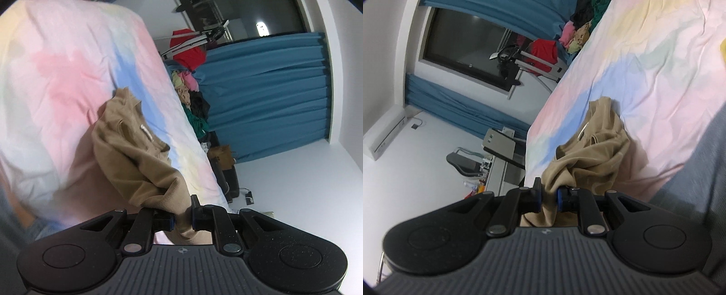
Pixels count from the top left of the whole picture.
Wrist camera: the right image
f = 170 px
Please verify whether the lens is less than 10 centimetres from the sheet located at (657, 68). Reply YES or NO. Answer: NO.
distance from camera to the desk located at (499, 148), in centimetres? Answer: Its depth is about 167.9 centimetres.
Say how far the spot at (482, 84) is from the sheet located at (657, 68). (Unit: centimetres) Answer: Around 207.4 centimetres.
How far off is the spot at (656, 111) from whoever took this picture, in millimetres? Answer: The camera is 253 millimetres from the spot at (656, 111).
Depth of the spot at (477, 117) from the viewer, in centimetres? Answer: Maybe 212.2 centimetres.
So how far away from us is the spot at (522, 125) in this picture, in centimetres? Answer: 224.5 centimetres.
